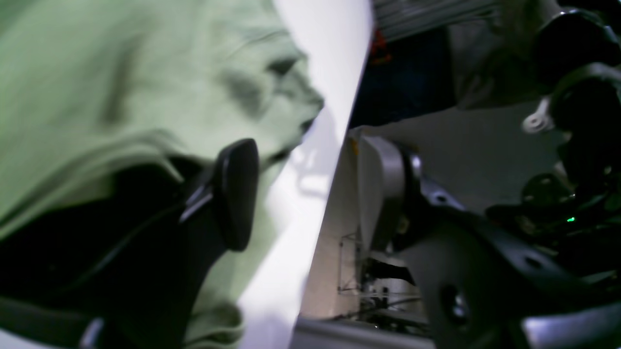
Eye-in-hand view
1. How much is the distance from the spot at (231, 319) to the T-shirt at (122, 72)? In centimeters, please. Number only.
16.4
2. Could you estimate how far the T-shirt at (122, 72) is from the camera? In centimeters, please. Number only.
11.5
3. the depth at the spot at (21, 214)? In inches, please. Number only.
3.5
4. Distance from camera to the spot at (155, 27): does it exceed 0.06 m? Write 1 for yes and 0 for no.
1
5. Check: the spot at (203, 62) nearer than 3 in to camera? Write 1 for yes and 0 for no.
0
